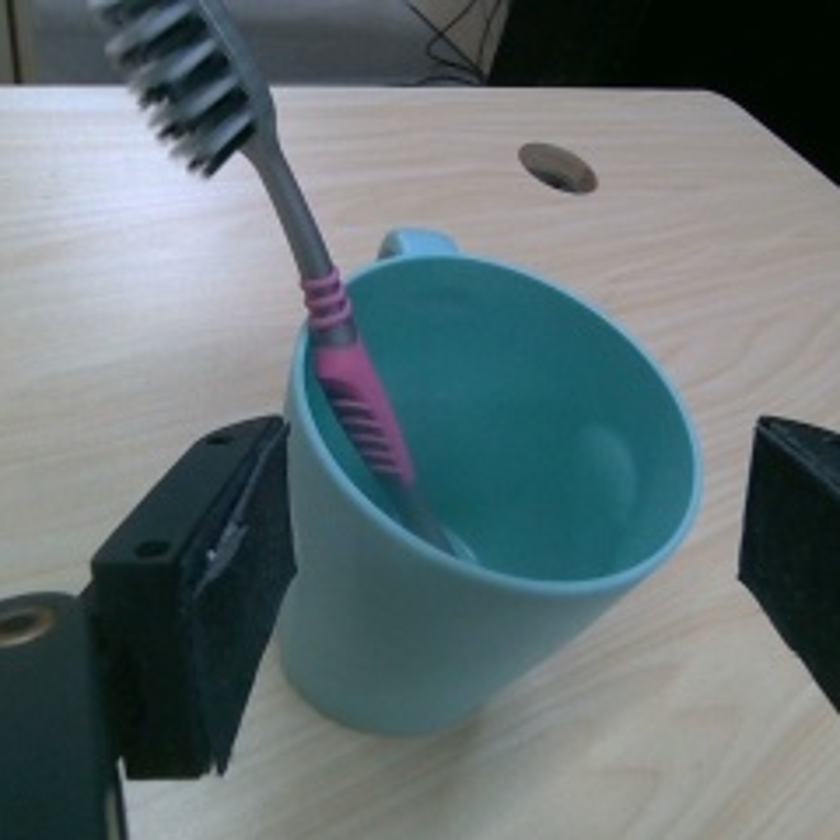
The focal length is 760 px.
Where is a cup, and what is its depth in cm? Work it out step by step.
Pixel: (544, 418)
Edge pixels: (281, 644), (605, 319)
Apparent size = √((605 − 281)² + (644 − 319)²) = 459 px
Real size ≈ 11.2 cm
Depth = focal length × real size / apparent size = 760 × 11.2 / 459 = 18.5 cm
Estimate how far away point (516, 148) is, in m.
0.437
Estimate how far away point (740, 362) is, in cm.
36.9
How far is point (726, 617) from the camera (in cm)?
26.5
